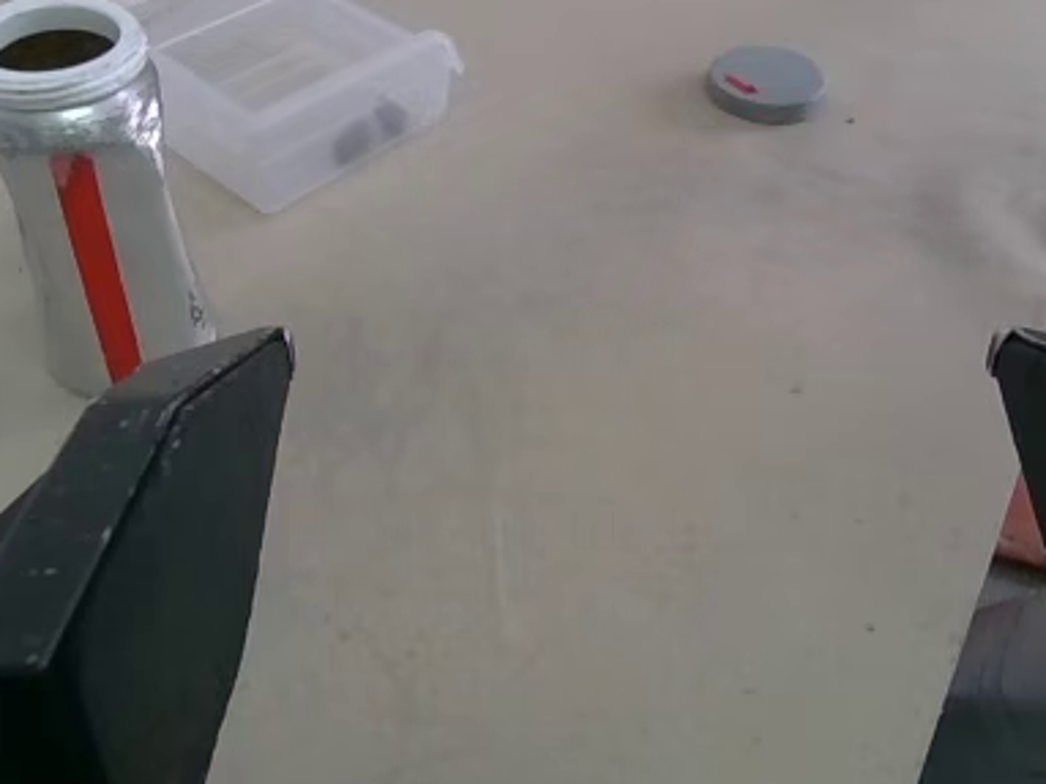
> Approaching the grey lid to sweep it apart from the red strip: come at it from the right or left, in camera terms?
left
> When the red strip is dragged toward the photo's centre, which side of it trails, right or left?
left
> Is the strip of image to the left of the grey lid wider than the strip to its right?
yes
